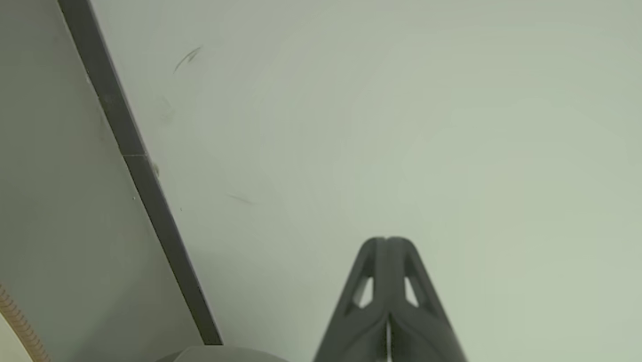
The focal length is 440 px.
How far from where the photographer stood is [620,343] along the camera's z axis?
1.536ft

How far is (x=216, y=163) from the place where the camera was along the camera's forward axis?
54.4cm

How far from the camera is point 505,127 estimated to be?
1.399 ft

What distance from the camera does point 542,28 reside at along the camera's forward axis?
38.7 centimetres

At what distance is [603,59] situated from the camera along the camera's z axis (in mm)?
378

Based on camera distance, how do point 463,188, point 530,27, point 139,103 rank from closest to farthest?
point 530,27
point 463,188
point 139,103

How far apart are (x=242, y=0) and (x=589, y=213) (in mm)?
427

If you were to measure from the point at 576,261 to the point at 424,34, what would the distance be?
0.303m

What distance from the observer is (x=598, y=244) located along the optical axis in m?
0.436

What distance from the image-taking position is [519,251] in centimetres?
46.6

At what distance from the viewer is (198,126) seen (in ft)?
1.749

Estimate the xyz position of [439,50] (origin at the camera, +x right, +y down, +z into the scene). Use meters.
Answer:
(0.117, -0.129, 0.422)

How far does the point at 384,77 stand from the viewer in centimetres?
44.8

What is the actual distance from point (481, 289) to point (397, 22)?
319 millimetres

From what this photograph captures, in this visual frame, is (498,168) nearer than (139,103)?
Yes

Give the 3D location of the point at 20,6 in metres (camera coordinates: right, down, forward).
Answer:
(-0.295, -0.172, 0.481)

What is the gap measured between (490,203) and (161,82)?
394mm

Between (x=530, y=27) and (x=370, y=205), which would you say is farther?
(x=370, y=205)

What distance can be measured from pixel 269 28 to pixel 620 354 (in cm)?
56.9

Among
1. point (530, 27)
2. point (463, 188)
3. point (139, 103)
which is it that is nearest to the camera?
point (530, 27)

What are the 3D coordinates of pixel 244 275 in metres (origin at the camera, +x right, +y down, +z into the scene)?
(-0.106, 0.133, 0.621)

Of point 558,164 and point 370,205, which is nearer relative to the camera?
point 558,164

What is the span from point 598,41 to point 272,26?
1.047 feet
